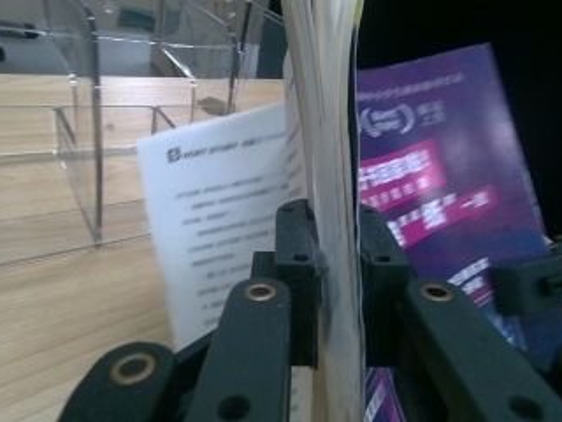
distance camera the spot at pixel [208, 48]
It's roughly 24.6 cm from the lens.
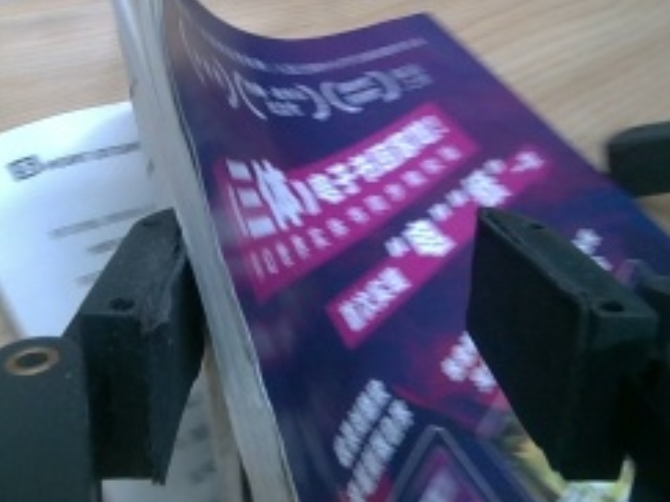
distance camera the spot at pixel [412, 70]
It's roughly 20.6 cm from the lens.
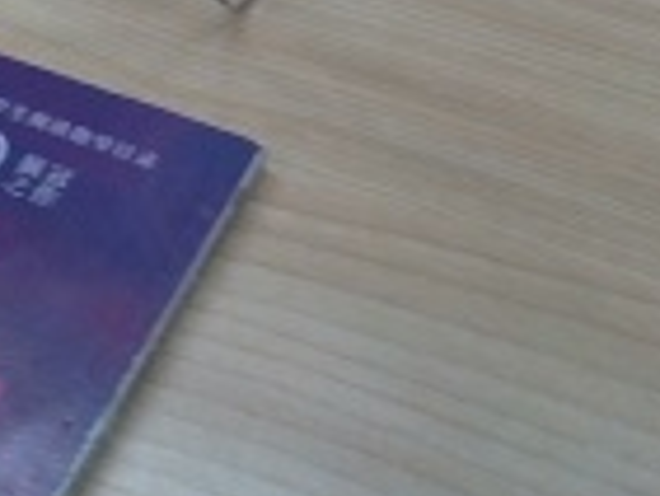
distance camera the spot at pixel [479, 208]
It's roughly 21.4 cm from the lens.
